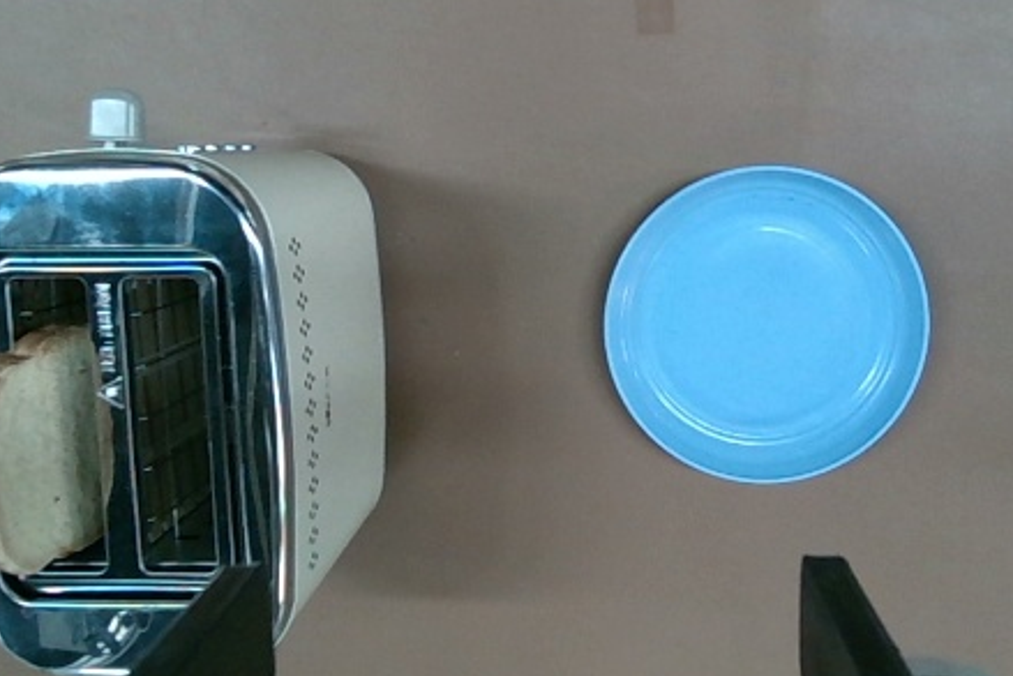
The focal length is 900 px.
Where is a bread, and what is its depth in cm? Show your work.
Position in the image: (28, 427)
Edges: (27, 335), (27, 573)
Size in the image = 573 − 335 = 238 px
True size ≈ 10.3 cm
Depth = focal length × true size ÷ size in the image = 900 × 10.3 ÷ 238 = 38.9 cm
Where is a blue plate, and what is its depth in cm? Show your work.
Position in the image: (767, 303)
Edges: (605, 324), (928, 324)
Size in the image = 928 − 605 = 323 px
True size ≈ 19.8 cm
Depth = focal length × true size ÷ size in the image = 900 × 19.8 ÷ 323 = 55.2 cm
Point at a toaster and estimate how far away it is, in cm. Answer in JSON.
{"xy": [218, 268], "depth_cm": 39.4}
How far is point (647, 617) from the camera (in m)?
0.596
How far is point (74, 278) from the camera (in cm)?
41.6
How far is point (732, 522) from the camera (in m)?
0.586
